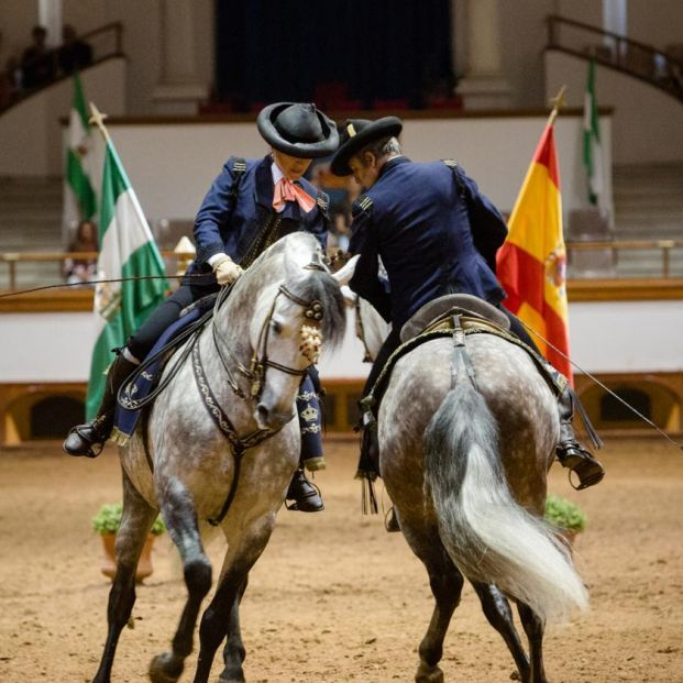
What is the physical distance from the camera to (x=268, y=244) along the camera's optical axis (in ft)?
35.9

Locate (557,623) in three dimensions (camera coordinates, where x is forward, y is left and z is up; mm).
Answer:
(8929, -762, -995)

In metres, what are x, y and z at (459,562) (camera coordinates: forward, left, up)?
(8.94, -0.42, -0.78)

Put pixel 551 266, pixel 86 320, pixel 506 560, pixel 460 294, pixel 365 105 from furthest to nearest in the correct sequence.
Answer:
1. pixel 365 105
2. pixel 86 320
3. pixel 551 266
4. pixel 460 294
5. pixel 506 560

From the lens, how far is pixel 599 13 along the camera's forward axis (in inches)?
1806

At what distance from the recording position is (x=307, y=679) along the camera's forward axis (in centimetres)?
1144

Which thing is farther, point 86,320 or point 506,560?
point 86,320

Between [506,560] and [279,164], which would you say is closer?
[506,560]

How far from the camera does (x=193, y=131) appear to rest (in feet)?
123

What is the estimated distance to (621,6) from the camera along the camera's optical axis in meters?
47.1

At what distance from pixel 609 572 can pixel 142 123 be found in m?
22.0

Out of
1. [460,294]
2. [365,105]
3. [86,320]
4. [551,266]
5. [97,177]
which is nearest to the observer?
[460,294]

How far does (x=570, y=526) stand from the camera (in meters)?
15.6

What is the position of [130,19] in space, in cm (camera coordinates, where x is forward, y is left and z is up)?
(4623, 386, 589)

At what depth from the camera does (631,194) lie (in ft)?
135

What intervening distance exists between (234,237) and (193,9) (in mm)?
35995

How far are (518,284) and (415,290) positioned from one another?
7298mm

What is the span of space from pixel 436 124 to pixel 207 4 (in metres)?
11.1

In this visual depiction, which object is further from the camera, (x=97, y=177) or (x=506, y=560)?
(x=97, y=177)

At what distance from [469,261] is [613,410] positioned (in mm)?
21080

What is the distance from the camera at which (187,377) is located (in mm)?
9802

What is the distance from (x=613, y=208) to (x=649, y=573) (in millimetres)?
24339

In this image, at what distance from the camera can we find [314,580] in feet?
53.7
